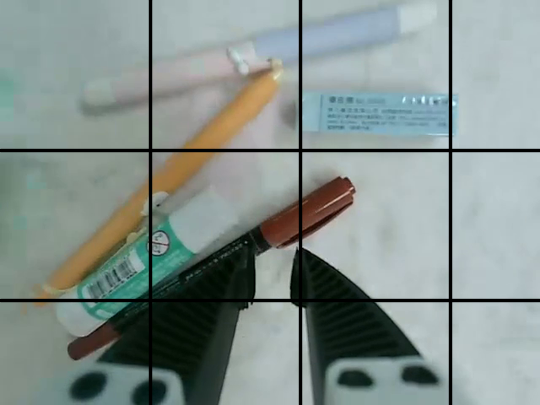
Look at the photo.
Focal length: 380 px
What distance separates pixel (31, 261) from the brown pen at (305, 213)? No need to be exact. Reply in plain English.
Looks like 128 millimeters.
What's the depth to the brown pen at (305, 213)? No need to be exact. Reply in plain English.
About 165 millimeters from the camera.
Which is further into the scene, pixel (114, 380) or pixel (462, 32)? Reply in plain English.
Pixel (462, 32) is the farther one.
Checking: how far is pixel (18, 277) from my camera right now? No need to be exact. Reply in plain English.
It's roughly 178 millimeters from the lens.
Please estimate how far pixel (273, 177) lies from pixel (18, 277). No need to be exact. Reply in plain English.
128 millimeters
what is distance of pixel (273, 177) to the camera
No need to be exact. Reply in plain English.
Its depth is about 170 millimeters.
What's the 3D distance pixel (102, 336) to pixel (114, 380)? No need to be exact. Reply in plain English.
Best guess: 111 millimeters.
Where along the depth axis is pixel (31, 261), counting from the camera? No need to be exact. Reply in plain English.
Around 177 millimeters.
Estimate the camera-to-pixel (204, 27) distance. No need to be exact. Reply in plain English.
166 millimeters from the camera.
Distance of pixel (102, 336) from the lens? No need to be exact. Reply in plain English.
Around 171 millimeters.
